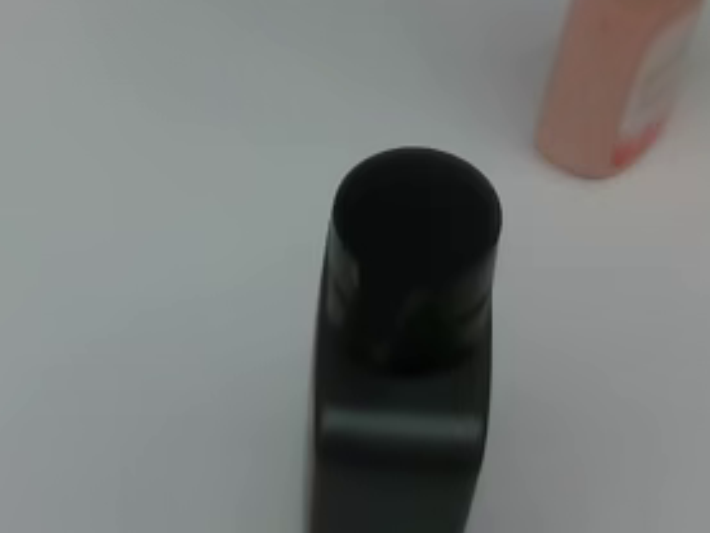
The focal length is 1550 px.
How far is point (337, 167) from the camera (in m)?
0.47
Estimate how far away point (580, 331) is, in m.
0.44
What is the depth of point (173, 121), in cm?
48.5
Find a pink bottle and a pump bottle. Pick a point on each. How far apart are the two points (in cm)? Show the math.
Pink bottle: pixel (639, 1), depth ≈ 40.2 cm
Pump bottle: pixel (401, 401), depth ≈ 29.4 cm
Difference across the image ≈ 11.9 cm
Depth difference = 40.2 - 29.4 = 10.8 cm
Distance = √(difference across the image² + depth difference²) = √(11.9² + 10.8²) = 16.1 cm
